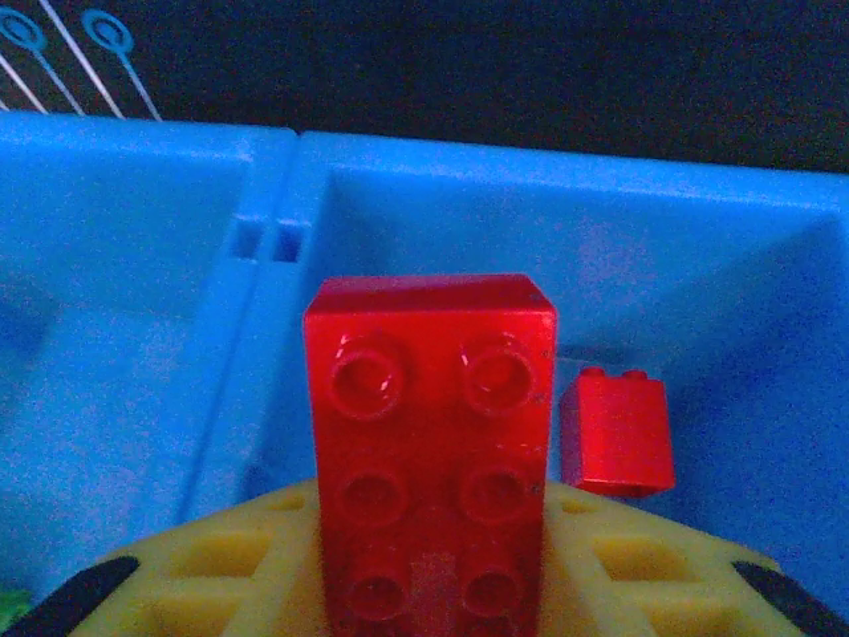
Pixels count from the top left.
the small red brick at (617, 431) L/R of the jaws: right
the blue tray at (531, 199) L/R of the jaws: right
measured fingertip distance to the red eight-stud brick at (427, 451): 1.1in
